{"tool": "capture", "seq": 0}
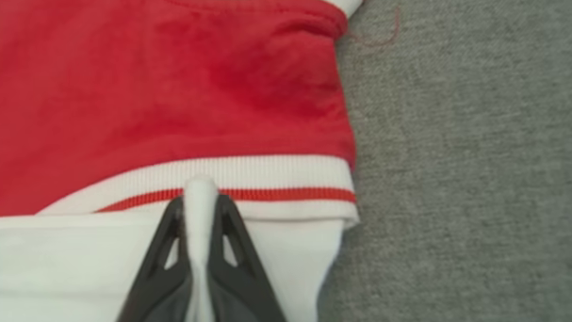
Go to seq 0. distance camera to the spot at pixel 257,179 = 11 centimeters
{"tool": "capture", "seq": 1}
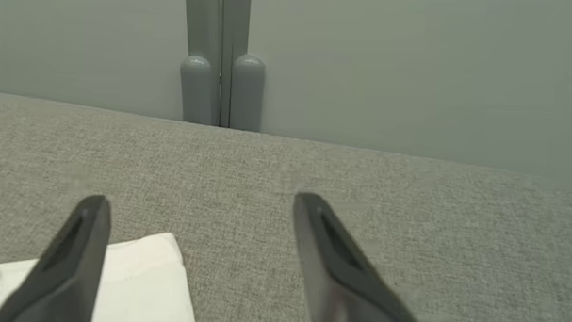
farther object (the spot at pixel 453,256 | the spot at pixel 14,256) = the spot at pixel 453,256
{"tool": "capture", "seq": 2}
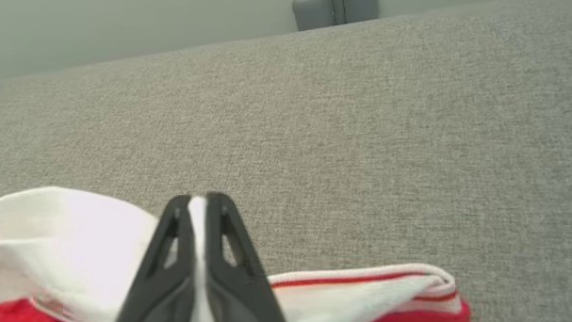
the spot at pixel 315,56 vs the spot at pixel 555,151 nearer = the spot at pixel 555,151
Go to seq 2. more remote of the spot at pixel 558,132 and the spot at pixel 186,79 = the spot at pixel 186,79
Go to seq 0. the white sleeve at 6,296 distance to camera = 11 centimeters
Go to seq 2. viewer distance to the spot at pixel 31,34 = 64 centimeters
